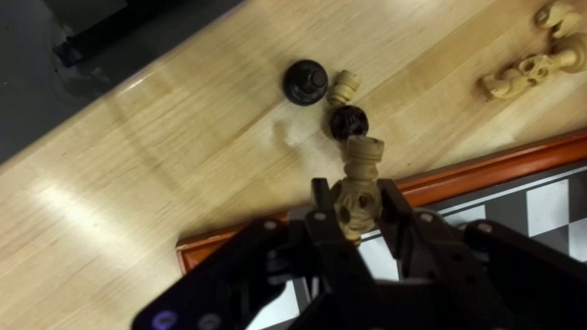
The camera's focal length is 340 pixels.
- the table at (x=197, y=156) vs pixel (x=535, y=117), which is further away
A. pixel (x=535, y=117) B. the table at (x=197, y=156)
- A
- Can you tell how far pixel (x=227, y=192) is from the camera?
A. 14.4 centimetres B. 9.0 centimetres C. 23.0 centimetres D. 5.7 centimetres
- C
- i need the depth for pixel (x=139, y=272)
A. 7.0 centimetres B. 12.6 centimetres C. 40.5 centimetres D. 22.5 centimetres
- D
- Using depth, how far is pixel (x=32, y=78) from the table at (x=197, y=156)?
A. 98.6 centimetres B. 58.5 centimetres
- A
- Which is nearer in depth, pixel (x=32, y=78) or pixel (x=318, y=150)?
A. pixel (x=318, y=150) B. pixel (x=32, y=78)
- A
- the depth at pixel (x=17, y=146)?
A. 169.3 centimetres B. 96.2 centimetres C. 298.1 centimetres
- B
